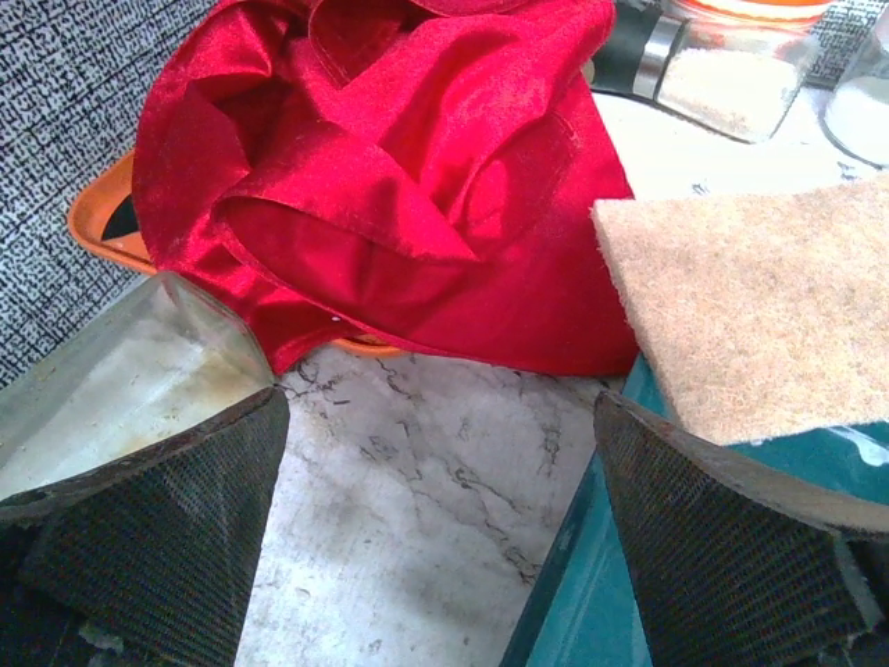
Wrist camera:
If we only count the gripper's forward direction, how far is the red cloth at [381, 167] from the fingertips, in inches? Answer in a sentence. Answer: For the fingertips to be even with the red cloth at [381, 167], the arm must advance 4.5 inches.
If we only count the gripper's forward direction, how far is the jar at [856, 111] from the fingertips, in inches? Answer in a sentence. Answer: For the fingertips to be even with the jar at [856, 111], the arm must advance 9.5 inches.
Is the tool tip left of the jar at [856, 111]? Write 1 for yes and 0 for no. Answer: 1
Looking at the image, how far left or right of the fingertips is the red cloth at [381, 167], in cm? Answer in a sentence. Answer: The lateral move that lines the hand up with the red cloth at [381, 167] is 2.0 centimetres left.
